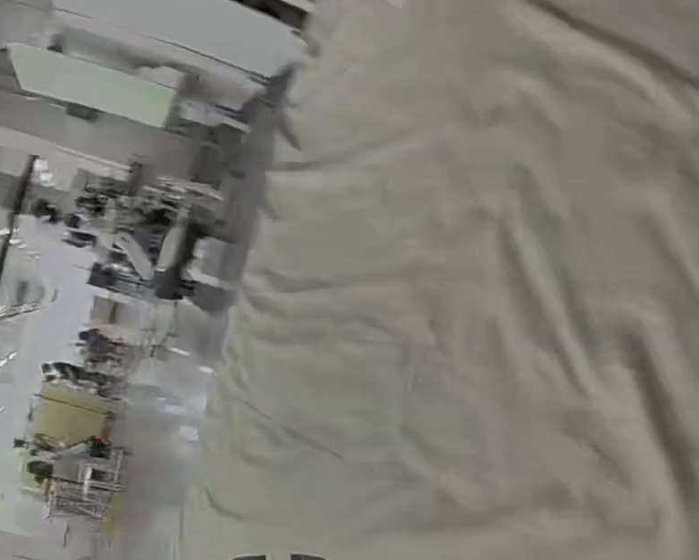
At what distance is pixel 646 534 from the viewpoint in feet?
0.827

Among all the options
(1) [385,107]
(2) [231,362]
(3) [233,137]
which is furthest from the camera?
(3) [233,137]

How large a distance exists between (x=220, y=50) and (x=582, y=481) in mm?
3688

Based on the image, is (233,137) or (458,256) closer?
(458,256)

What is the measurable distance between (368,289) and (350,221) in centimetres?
13.4

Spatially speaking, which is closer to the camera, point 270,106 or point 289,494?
point 289,494

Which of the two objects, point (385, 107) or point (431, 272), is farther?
point (385, 107)

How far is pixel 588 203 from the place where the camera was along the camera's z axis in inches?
14.73

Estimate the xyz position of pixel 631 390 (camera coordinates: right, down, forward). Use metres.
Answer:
(0.185, 0.065, 0.299)

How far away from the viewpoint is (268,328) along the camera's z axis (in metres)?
0.881

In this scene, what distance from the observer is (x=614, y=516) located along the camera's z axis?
0.275m

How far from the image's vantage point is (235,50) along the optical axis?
11.002ft

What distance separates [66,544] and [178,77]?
5.950m

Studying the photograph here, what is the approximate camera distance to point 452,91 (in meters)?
0.577

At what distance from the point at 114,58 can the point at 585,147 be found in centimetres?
436.2

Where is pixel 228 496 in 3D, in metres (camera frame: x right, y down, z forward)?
(-0.207, 0.380, 0.828)

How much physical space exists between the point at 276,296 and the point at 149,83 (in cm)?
352.9

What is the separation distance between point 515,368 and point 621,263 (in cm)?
11.8

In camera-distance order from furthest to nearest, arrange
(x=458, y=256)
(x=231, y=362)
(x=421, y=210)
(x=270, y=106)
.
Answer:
(x=270, y=106), (x=231, y=362), (x=421, y=210), (x=458, y=256)

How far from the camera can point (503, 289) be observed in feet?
1.415

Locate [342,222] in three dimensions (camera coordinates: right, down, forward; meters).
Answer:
(-0.009, -0.084, 0.744)

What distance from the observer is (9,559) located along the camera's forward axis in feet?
16.754

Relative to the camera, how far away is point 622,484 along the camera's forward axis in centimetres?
28.0
